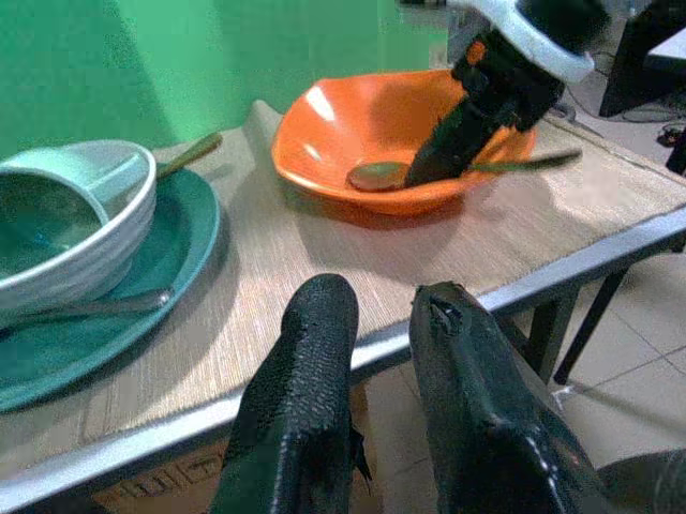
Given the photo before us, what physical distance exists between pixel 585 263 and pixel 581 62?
0.120m

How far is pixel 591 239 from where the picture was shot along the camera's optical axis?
0.904 ft

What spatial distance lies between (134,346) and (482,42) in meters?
0.255

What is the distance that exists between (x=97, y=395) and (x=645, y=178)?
38.5 centimetres

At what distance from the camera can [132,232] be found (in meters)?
0.252

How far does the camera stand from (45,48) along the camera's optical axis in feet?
1.187

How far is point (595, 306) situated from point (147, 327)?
0.734 meters

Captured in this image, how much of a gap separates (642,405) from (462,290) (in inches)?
37.98

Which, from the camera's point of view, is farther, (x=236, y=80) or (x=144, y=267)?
(x=236, y=80)

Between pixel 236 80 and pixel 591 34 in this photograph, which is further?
pixel 236 80

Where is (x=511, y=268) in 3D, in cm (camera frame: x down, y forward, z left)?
(0.4, 26.7, -10.3)

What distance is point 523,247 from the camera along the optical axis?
10.92 inches

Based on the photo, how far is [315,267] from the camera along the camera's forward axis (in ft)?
0.943

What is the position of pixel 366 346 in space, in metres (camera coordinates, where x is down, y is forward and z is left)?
(0.048, 0.248, -0.012)

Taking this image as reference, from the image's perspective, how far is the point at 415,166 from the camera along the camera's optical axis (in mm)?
278

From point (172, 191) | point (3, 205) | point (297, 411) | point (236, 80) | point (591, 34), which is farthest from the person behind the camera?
point (236, 80)

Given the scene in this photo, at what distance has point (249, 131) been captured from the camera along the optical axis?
43.1 cm

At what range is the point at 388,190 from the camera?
324mm

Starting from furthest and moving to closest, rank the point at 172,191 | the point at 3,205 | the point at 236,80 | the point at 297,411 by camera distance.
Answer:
the point at 236,80, the point at 172,191, the point at 3,205, the point at 297,411

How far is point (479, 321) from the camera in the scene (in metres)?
0.075

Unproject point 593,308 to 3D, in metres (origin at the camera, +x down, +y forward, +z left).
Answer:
(0.081, 0.739, -0.425)

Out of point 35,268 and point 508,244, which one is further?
point 508,244
